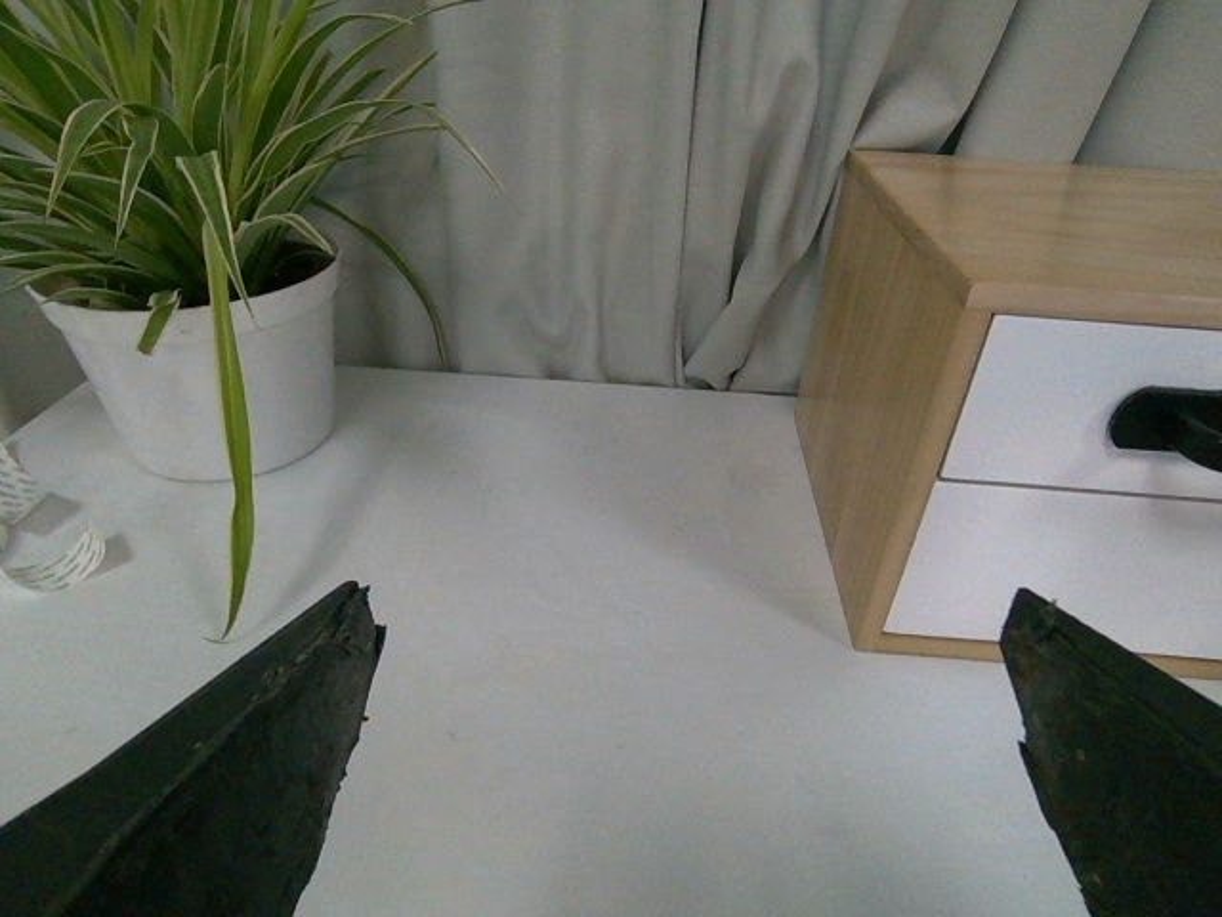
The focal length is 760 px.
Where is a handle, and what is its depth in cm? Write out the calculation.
Location: (1169, 423)
Edges: (1164, 451), (1170, 389)
Apparent span = √((1170 − 1164)² + (451 − 389)²) = 62 px
True span ≈ 2.7 cm
Distance from the camera = focal length × true span ÷ apparent span = 760 × 2.7 ÷ 62 = 33.1 cm
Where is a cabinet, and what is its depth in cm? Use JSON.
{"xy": [869, 383], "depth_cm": 42.0}
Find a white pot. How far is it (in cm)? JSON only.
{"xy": [201, 365], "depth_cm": 44.3}
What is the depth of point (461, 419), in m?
0.599
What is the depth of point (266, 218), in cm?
39.6
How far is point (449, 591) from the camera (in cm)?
43.9
